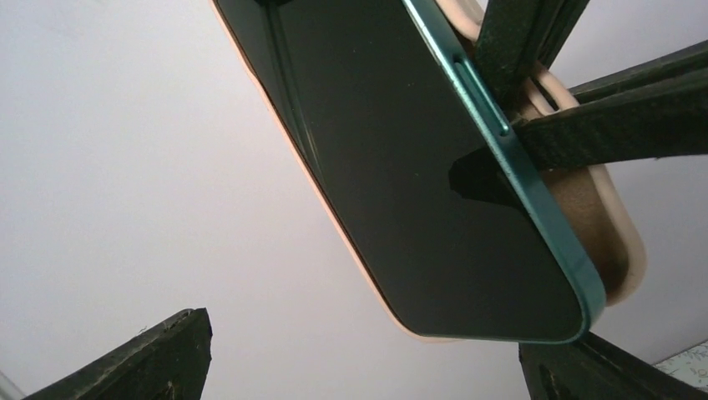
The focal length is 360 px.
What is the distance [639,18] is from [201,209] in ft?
1.465

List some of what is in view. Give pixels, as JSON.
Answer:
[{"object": "case", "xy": [614, 241]}]

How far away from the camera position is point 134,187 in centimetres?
39.4

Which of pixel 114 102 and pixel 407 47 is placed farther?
pixel 114 102

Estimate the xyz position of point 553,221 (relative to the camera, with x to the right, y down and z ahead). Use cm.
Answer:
(3.7, 0.4, 6.7)

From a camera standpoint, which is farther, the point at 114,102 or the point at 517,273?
the point at 114,102

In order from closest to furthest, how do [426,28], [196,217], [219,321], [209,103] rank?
[426,28] → [209,103] → [196,217] → [219,321]

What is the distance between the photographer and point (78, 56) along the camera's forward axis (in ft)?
1.152

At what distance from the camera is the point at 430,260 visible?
9.6 cm

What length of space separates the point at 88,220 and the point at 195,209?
133 mm

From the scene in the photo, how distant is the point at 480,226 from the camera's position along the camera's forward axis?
0.256 feet

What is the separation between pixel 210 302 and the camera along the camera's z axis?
42.6 cm

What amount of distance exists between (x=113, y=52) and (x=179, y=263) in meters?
0.230

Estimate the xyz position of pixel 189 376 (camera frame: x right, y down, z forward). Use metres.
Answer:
(-0.040, 0.043, 0.086)

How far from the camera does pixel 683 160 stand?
1.055ft

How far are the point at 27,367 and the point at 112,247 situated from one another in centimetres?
25.1

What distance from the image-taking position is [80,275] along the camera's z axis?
0.434m

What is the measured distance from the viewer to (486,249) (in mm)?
79
